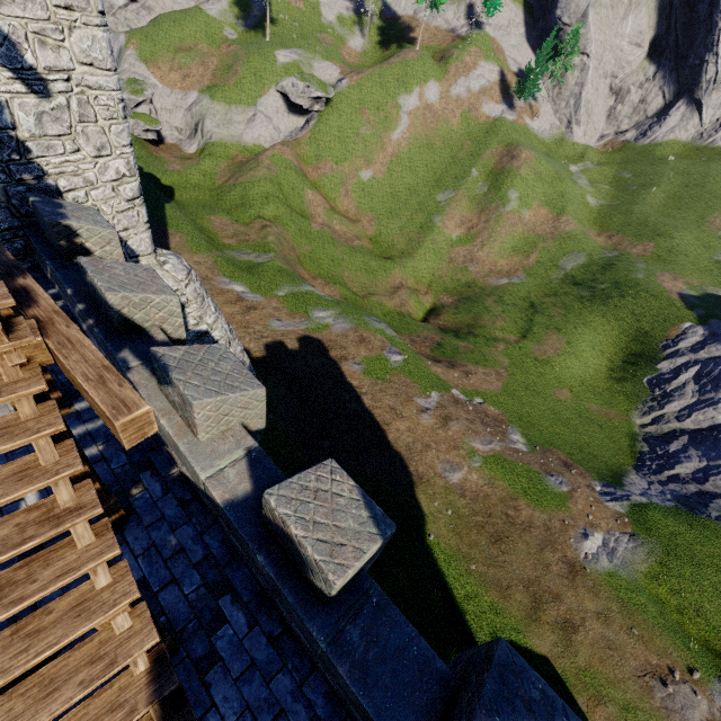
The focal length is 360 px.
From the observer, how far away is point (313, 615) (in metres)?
4.38

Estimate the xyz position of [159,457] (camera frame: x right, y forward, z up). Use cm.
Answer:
(-359, 644, -174)

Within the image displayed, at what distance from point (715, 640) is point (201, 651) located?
956 inches

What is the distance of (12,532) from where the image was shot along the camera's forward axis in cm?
278

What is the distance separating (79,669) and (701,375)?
1701 inches

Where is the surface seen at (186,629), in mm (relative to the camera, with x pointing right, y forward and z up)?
(-2354, 4875, -3633)

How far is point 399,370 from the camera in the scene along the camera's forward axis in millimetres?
26500

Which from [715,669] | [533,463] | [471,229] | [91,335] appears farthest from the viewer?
[471,229]

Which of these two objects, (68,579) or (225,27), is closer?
(68,579)

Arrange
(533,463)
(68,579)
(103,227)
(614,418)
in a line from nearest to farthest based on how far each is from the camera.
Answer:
(68,579), (103,227), (533,463), (614,418)

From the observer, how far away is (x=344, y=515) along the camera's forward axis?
4.60 meters

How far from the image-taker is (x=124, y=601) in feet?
9.50

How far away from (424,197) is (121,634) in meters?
55.1

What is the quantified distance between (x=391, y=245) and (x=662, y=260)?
32989mm

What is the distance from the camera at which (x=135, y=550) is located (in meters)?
5.39

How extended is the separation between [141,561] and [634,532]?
989 inches

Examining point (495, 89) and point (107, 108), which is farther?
point (495, 89)

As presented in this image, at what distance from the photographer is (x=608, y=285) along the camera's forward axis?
4091 cm

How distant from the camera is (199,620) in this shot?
4977 millimetres

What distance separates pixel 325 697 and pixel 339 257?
40.6 meters

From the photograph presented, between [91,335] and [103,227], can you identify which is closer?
[91,335]

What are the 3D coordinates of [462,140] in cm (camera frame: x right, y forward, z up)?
(1555, 5497, 3358)

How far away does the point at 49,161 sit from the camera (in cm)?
866
